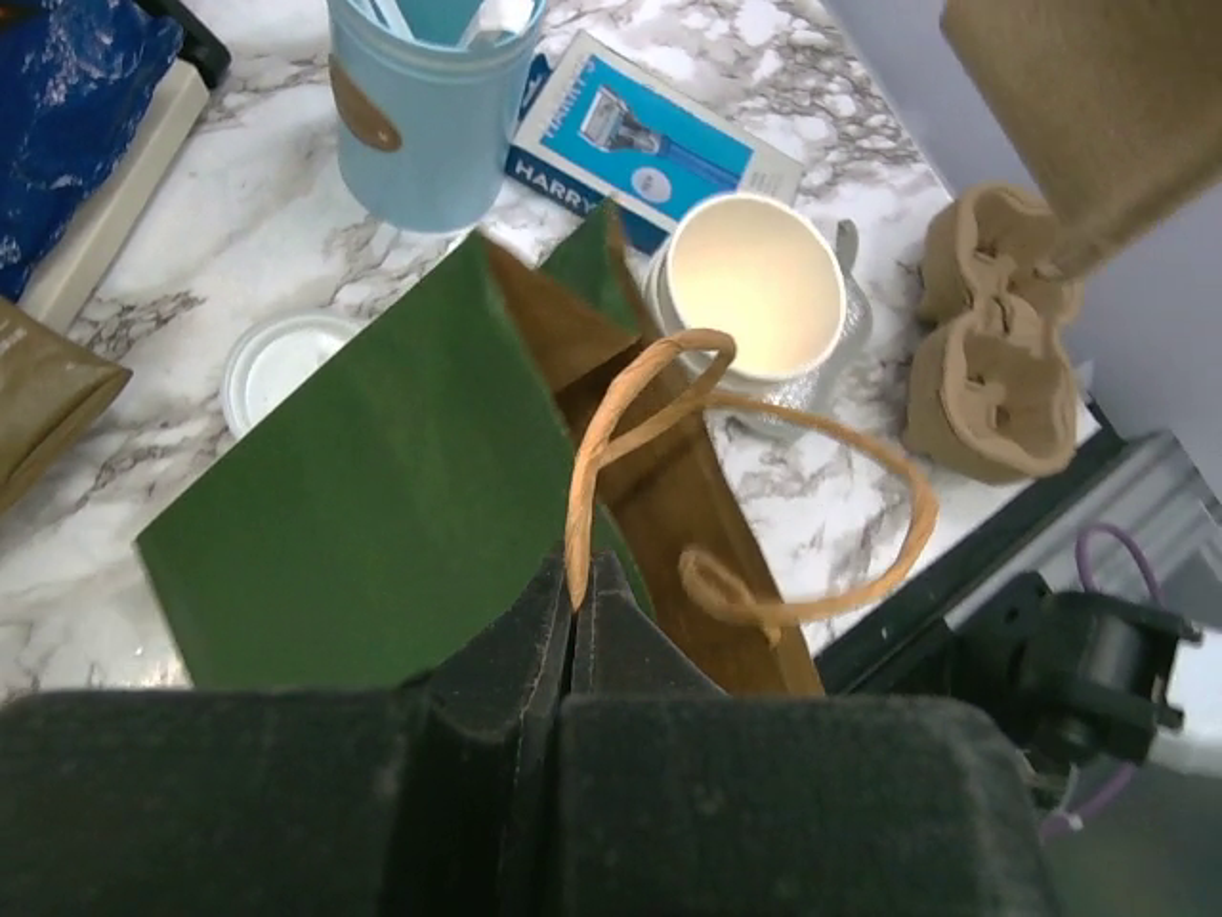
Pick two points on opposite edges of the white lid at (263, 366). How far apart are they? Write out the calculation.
Actual size ≈ 7.5 cm
Edges: (222, 405), (324, 312)
Size in pixels = √((324 − 222)² + (405 − 312)²) = 138 px
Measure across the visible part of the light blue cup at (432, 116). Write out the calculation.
Actual size ≈ 9.4 cm
Edges: (342, 116), (516, 116)
Size in pixels = 516 − 342 = 174 px
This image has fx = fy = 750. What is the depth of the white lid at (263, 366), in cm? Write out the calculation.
Depth = focal length × actual size ÷ size in pixels = 750 × 7.5 ÷ 138 = 40.8 cm
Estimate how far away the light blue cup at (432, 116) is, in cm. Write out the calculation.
Depth = focal length × actual size ÷ size in pixels = 750 × 9.4 ÷ 174 = 40.5 cm
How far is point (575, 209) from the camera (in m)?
0.509
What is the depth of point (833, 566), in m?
0.508
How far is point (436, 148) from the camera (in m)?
0.404
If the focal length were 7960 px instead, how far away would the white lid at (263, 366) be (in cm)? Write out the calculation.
Depth = focal length × actual size ÷ size in pixels = 7960 × 7.5 ÷ 138 = 432.6 cm
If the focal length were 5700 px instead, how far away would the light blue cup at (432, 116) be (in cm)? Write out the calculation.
Depth = focal length × actual size ÷ size in pixels = 5700 × 9.4 ÷ 174 = 307.9 cm
